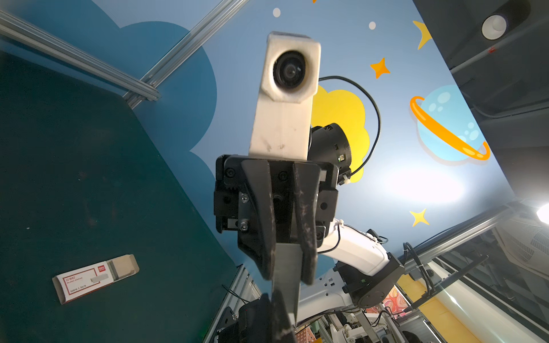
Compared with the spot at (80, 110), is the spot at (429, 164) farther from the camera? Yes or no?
yes
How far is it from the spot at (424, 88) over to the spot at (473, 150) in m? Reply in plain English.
The vector from the spot at (424, 88) to the spot at (473, 150) has a length of 0.237 meters.
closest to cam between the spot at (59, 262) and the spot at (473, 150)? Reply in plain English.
Between the spot at (59, 262) and the spot at (473, 150), the one more in the foreground is the spot at (59, 262).
